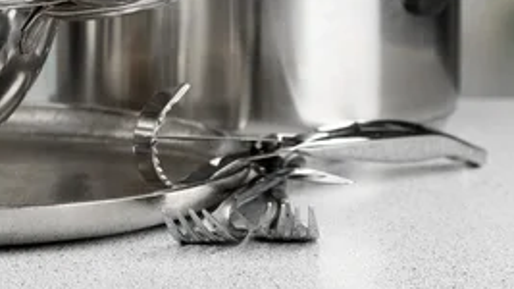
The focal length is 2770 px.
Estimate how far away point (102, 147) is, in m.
1.575
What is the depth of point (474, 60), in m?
1.902
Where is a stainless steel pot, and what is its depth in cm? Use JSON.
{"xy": [307, 10], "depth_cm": 154.9}
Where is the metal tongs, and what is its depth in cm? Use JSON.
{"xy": [276, 168], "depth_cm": 148.6}
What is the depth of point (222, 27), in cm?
155.7
